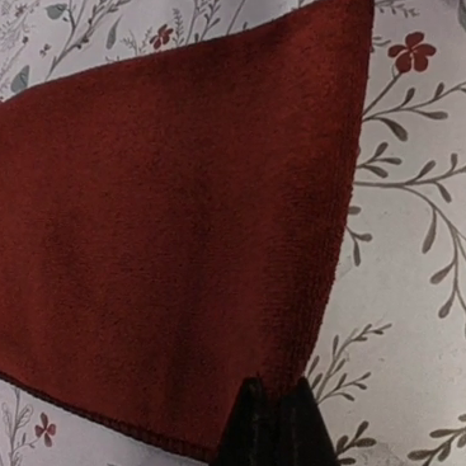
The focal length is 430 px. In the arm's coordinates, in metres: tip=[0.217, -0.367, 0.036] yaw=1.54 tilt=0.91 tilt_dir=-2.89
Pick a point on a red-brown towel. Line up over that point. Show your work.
Red-brown towel: at (118, 239)
Where the gripper would land: (311, 385)
Gap right in the picture ~ -0.069 m
Gap up in the picture ~ 0.049 m
Picture right, in the arm's axes = (cos(yaw), sin(yaw)) = (cos(1.54), sin(1.54)) = (0.031, 1.000)
Picture up, in the arm's axes = (-sin(yaw), cos(yaw)) = (-1.000, 0.031)
Move = gap right * picture right + gap up * picture up = -0.069 * (0.031, 1.000) + 0.049 * (-1.000, 0.031) = (-0.051, -0.067) m
Goal = tip + move = (0.217, -0.367) + (-0.051, -0.067) = (0.166, -0.434) m
Length of the move = sqrt((-0.051)**2 + (-0.067)**2) = 0.084 m
Lined up already (within 0.02 m)? 0.084 >= 0.02, so no
